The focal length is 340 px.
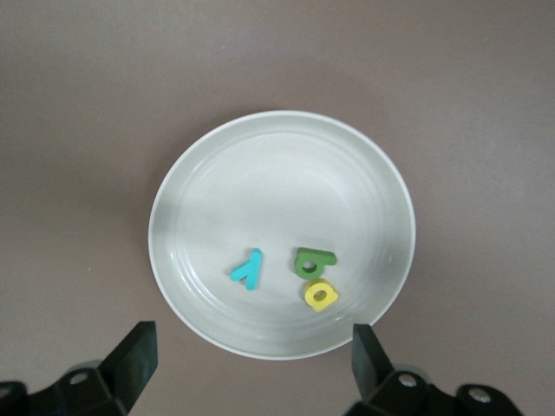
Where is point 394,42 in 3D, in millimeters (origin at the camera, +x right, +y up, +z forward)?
(82, 120, 239)

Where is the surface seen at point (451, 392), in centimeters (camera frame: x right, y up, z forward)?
(16.8, -17.9, 32.4)

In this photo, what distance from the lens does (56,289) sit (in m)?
0.28

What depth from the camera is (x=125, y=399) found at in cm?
11.9

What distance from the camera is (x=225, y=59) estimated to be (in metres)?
0.24

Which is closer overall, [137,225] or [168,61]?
[168,61]

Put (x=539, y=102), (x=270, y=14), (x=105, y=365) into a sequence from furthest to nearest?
(x=539, y=102) → (x=270, y=14) → (x=105, y=365)

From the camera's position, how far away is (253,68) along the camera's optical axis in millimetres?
240

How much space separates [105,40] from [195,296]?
0.659ft

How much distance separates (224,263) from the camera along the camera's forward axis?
10.77 inches

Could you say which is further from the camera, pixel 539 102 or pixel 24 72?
pixel 539 102

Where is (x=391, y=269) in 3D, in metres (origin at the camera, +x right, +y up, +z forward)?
(0.090, -0.049, 0.269)

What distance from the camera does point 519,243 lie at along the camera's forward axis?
0.29 m

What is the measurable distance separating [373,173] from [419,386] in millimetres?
170

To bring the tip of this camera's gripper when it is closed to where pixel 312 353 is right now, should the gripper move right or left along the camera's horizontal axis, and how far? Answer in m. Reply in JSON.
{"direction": "right", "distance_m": 0.038}

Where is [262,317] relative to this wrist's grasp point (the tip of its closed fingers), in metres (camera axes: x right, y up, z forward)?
(-0.004, -0.033, 0.123)

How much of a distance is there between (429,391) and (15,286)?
0.32 meters

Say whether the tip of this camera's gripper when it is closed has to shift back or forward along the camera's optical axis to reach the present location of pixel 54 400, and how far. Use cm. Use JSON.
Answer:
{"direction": "back", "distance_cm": 6.6}

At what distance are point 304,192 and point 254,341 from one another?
0.436 feet

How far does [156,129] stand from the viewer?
9.81 inches

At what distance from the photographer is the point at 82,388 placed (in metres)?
0.10

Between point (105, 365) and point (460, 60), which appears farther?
point (460, 60)

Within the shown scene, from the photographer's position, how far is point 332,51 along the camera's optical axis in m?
0.24

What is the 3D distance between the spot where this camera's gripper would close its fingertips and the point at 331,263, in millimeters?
123

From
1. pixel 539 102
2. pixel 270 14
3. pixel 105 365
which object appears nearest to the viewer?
pixel 105 365

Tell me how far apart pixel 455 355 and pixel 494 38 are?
27.2cm

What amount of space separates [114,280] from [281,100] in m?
0.20
